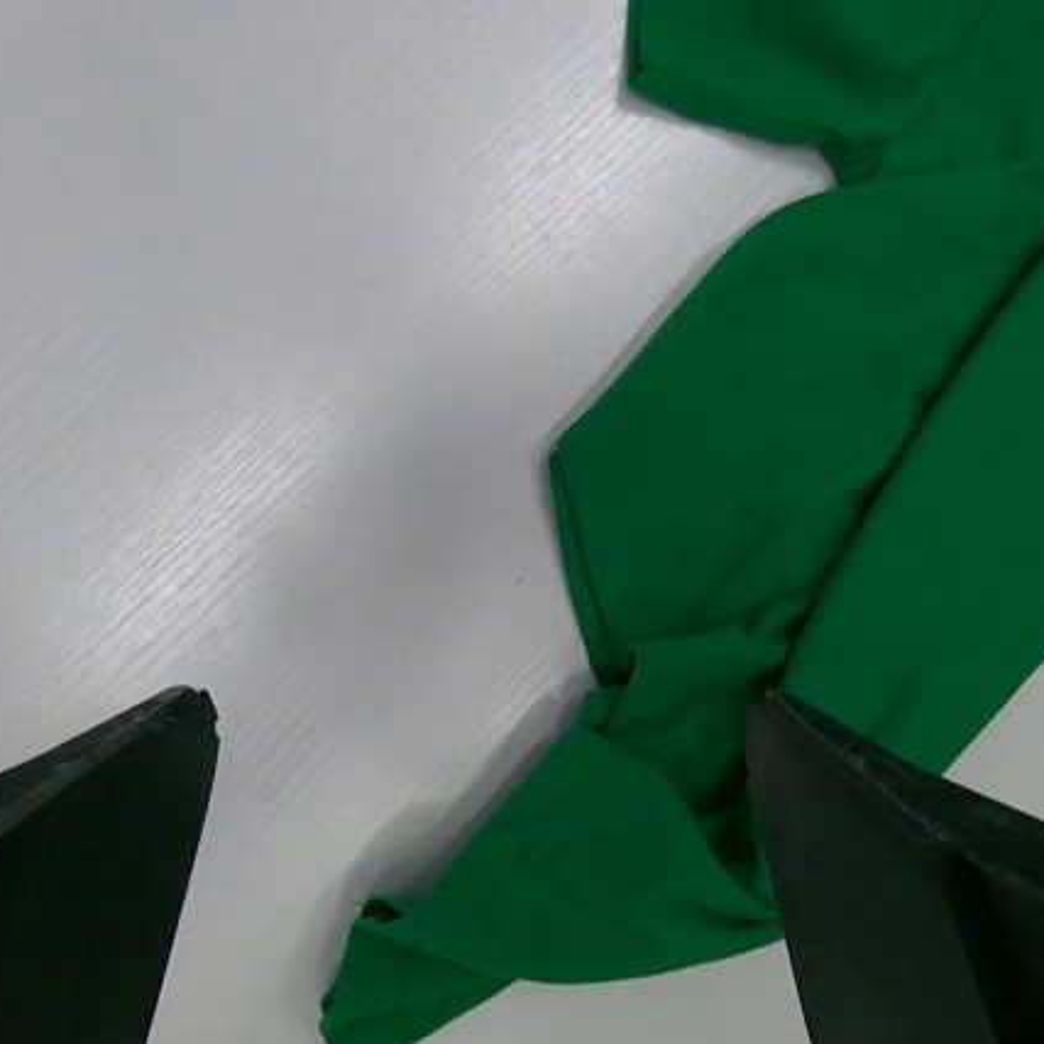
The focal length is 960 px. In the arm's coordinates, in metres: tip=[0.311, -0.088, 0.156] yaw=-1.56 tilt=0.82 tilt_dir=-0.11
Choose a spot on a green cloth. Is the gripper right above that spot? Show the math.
Green cloth: at (964, 380)
Going straight down, the gripper lands at: (438, 618)
Error right in the picture ~ 0.162 m
Error up in the picture ~ 0.073 m
Picture right, in the arm's axes = (cos(yaw), sin(yaw)) = (cos(-1.56), sin(-1.56)) = (0.011, -1.000)
Picture up, in the arm's axes = (-sin(yaw), cos(yaw)) = (1.000, 0.011)
Move = error right * picture right + error up * picture up = 0.162 * (0.011, -1.000) + 0.073 * (1.000, 0.011) = (0.075, -0.161) m
Target = tip + move = (0.311, -0.088) + (0.075, -0.161) = (0.386, -0.249) m
Distance to move = sqrt(0.075**2 + (-0.161)**2) = 0.178 m
Lined up (within 0.02 m)? 0.178 >= 0.02, so no
